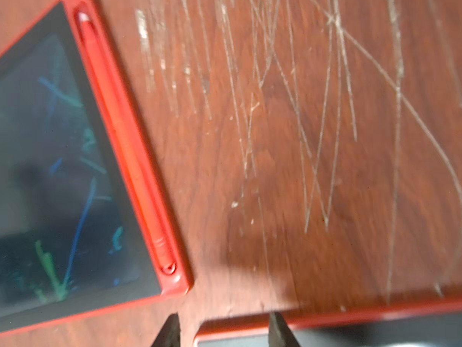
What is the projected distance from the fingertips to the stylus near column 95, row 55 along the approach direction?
Close to 2.6 inches.
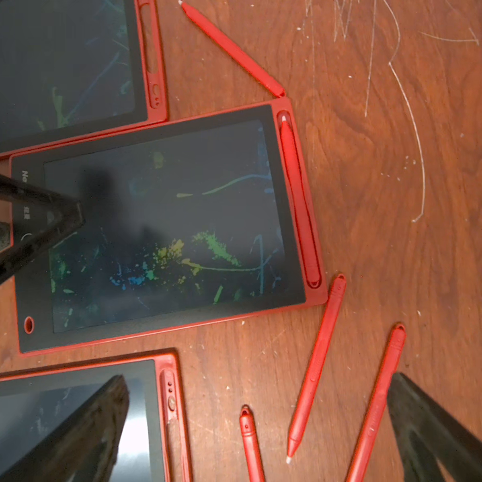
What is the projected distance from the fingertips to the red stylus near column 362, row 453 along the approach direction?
Close to 1.3 inches.
